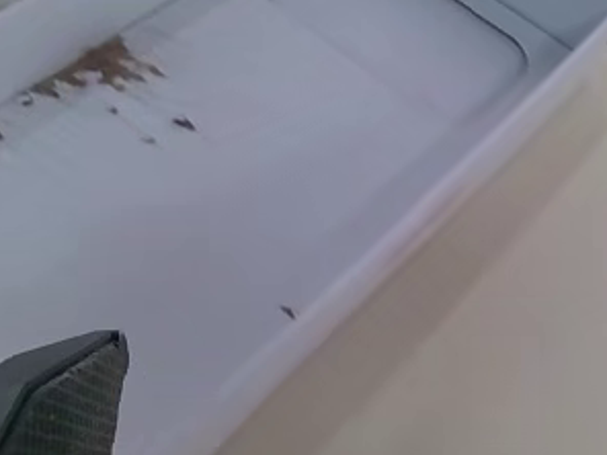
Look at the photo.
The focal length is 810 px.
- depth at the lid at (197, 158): 8.3in.
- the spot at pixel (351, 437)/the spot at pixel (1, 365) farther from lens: The spot at pixel (351, 437).
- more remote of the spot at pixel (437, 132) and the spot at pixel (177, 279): The spot at pixel (437, 132).
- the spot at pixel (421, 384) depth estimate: 7.3in.
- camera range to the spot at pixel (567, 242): 8.6in.
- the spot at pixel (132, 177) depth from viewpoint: 8.1in.
